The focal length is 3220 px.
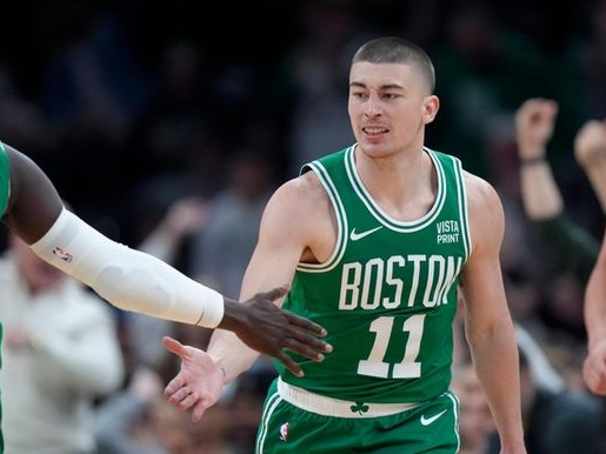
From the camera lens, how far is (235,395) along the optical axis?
2174cm

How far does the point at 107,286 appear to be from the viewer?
1148 centimetres

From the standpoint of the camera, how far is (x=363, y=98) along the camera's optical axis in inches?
525

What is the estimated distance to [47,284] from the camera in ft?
72.1

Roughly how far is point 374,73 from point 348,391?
1317 mm

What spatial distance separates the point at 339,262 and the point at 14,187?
2.11 metres

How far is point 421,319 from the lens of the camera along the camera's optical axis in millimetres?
13268

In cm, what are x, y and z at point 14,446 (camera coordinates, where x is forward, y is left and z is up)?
(2141, 191, -146)

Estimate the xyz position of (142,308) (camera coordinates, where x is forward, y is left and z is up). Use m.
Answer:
(11.49, 0.57, -0.29)

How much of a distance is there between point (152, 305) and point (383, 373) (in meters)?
1.96

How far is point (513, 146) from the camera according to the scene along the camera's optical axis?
2784 centimetres

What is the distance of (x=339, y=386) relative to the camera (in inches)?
520

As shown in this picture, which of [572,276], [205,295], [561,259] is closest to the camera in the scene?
[205,295]

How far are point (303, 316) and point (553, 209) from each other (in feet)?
19.6

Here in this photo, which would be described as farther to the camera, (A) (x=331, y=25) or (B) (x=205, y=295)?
(A) (x=331, y=25)

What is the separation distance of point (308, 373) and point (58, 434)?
8452 mm

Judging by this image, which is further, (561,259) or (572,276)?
(572,276)

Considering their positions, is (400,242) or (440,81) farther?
(440,81)

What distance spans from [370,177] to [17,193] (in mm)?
2508

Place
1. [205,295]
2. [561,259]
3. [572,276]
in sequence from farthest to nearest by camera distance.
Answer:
[572,276] > [561,259] > [205,295]

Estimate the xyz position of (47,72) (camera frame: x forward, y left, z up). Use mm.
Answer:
(31249, 2475, 1500)

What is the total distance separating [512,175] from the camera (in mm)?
27891

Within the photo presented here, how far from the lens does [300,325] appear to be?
11531 millimetres
